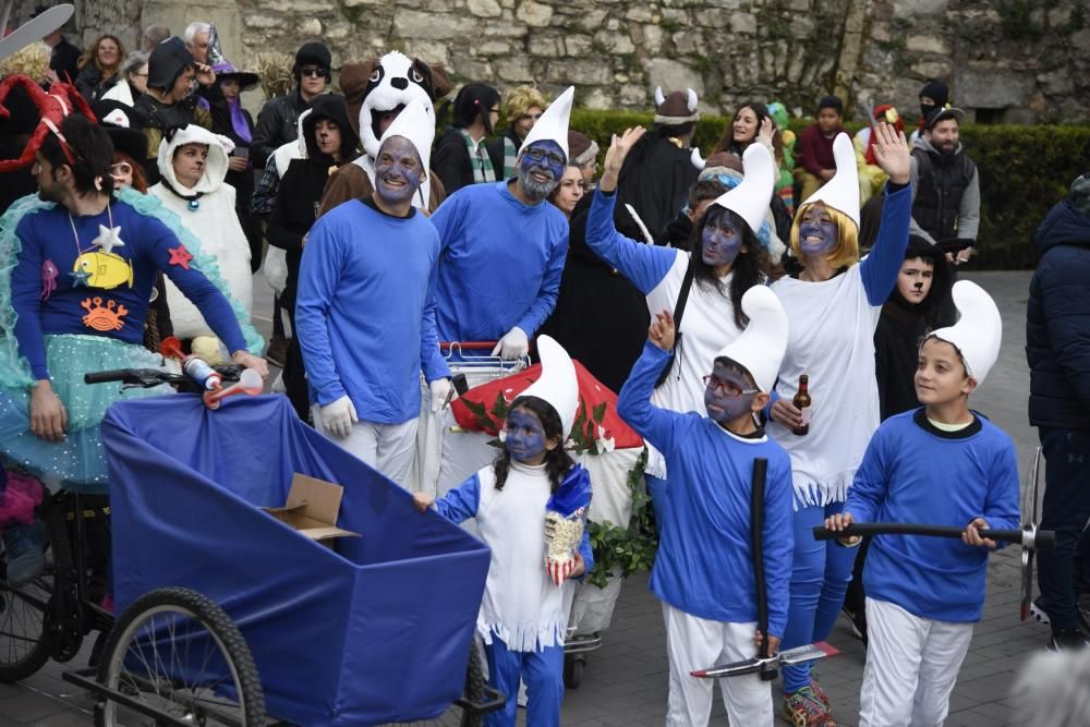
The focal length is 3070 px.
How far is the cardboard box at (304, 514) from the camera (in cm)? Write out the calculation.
Endpoints: (287, 492), (358, 535)
True size: about 25.5 cm
Size in pixels = sqrt((358 - 287)^2 + (535 - 492)^2) = 83 px
Depth = focal length * true size / size in pixels = 3070 * 25.5 / 83 = 943.2 cm
